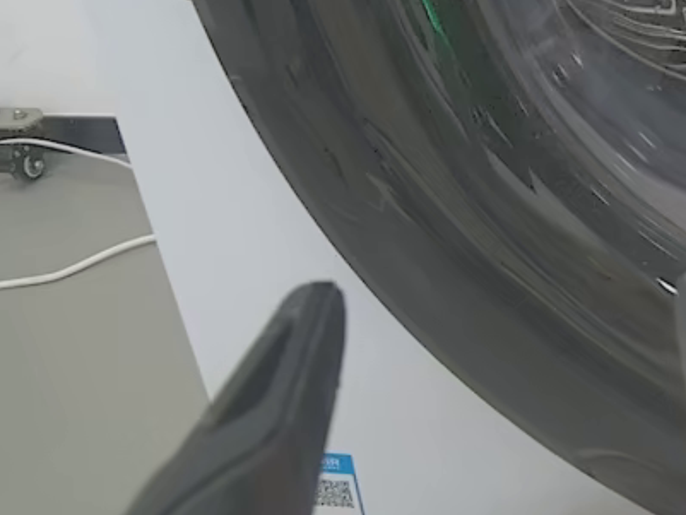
<question>How far does the surface at <86, 175> lie from the point of view of this shot? Answer in cm.</question>
<answer>112.2</answer>
<question>What's the range from the camera to the dark skirting strip at <84, 134>? Answer in cm.</question>
<answer>115.5</answer>
<question>how far away is the surface at <55, 507> from the surface at <678, 88>
Answer in cm.</question>
<answer>56.5</answer>
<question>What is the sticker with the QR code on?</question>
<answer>The white front panel</answer>
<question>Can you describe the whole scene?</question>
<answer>A white appliance front with a big round, glossy dark door fills most of the view, and a dark gripper finger reaches up from the bottom. A blue and white sticker with a QR code is on the white panel. To the left are a grey floor, white cables and a small caster wheel.</answer>
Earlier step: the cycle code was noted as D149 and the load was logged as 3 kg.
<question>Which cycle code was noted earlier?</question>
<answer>The cycle code noted earlier was D149.</answer>
<question>Tell me the distance from the viewpoint to the surface at <62, 514>. Answer in cm.</question>
<answer>68.9</answer>
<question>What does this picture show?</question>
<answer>It shows a close view of a white appliance with a large round, dark-rimmed door that looks like a washing machine's, with a dark gripper finger in front of it.</answer>
